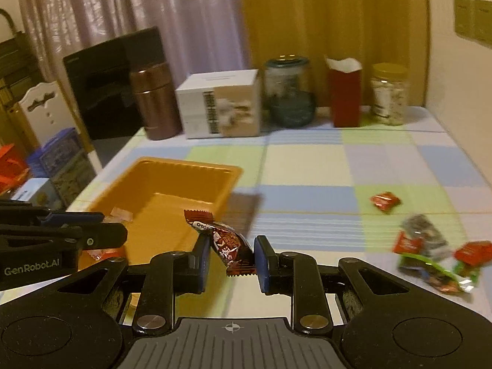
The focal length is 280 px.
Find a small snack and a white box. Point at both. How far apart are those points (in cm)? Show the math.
Small snack: at (231, 247), depth ~ 13.1 cm
White box: at (219, 104), depth ~ 63.1 cm
Offset across the image ~ 20.0 cm
Depth offset = 63.1 - 13.1 = 50.0 cm
Distance = sqrt(offset across the image**2 + depth offset**2) = sqrt(20.0**2 + 50.0**2) = 53.9 cm
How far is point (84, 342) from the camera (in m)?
0.046
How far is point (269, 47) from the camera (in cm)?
67.5
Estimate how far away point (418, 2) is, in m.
0.496
